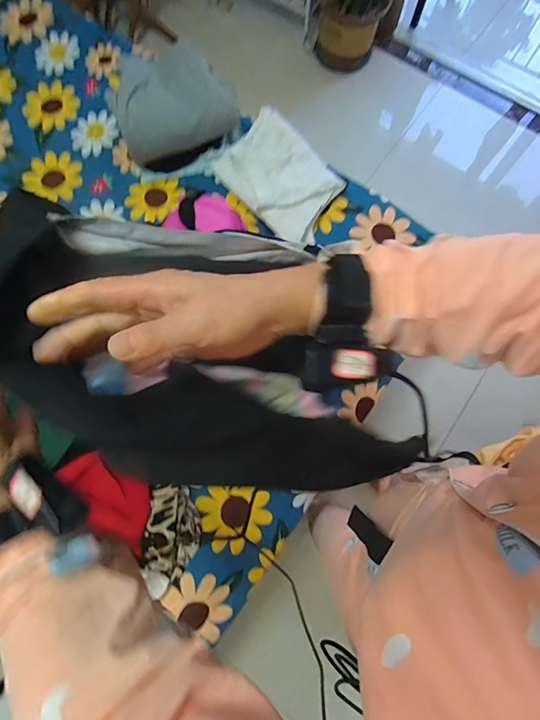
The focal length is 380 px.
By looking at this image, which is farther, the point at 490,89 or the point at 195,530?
the point at 490,89

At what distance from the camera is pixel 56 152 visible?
40.60 inches

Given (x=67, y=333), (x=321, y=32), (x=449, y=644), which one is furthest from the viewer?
(x=321, y=32)

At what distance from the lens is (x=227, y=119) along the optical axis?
970 mm

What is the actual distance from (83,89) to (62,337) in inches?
48.13

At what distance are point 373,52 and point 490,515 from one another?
250.9 centimetres

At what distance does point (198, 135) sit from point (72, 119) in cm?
39.8

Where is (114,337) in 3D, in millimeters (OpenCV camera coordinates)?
(-94, -14, 232)

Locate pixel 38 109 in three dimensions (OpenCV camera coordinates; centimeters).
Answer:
(-65.5, -70.8, 108.2)

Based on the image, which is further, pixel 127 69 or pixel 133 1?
pixel 133 1

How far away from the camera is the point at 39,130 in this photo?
1049 millimetres

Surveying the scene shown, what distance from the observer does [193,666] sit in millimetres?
250

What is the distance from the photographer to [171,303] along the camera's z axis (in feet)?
0.821

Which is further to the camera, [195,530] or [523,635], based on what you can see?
[195,530]

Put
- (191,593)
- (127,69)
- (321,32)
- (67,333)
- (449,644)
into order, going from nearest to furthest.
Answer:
(449,644) < (67,333) < (191,593) < (127,69) < (321,32)

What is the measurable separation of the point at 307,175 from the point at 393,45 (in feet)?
5.846

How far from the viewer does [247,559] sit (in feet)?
2.624

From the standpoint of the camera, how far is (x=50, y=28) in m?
1.179

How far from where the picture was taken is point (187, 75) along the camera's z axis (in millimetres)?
899

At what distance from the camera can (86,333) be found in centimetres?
25.4

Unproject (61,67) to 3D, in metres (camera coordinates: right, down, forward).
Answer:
(-0.622, -0.873, 1.141)

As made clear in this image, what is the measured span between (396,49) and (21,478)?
2.685m
